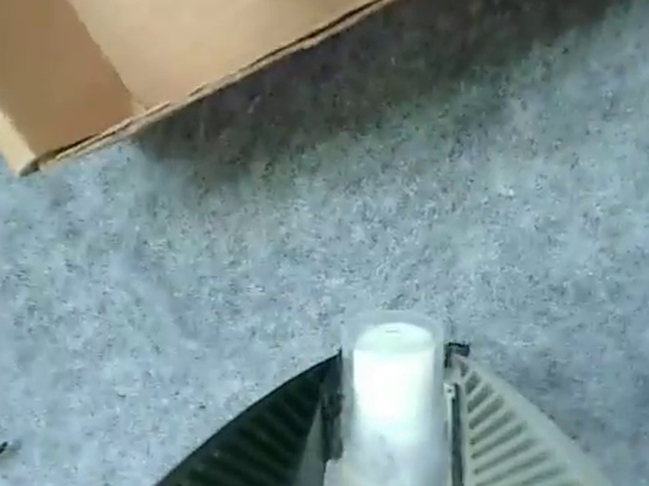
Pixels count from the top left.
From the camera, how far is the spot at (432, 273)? 16 cm.
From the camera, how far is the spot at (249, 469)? 10 cm.
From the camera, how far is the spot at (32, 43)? 13 cm.
